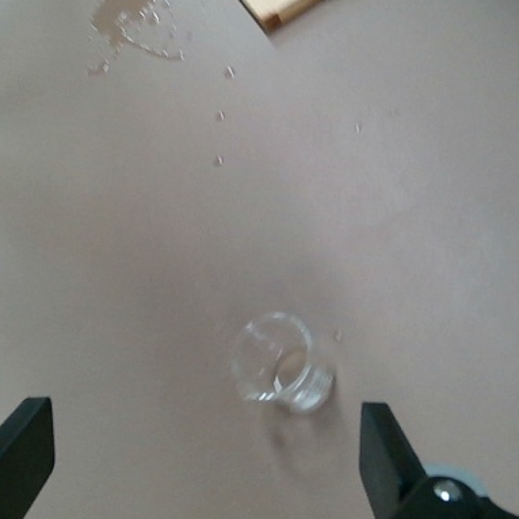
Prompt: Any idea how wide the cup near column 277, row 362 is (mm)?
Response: That'd be about 60mm.

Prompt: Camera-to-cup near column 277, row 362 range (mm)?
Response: About 354mm.

